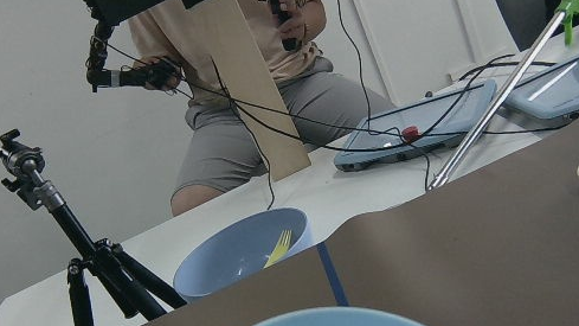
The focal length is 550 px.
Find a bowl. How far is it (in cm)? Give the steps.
Position in the image: (235, 253)
Endpoints: (173, 282), (306, 218)
Span in the image = sqrt((306 - 173)^2 + (282 - 218)^2) = 148 px
True span ≈ 19.5 cm
Depth = focal length * true span / span in the image = 550 * 19.5 / 148 = 72.5 cm
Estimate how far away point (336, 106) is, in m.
1.420
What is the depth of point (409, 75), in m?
2.468
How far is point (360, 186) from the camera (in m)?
0.970
